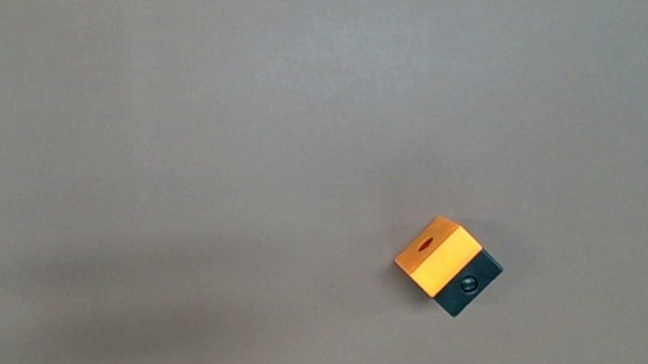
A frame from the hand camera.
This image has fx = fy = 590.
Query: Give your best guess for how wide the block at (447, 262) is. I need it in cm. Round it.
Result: 9 centimeters
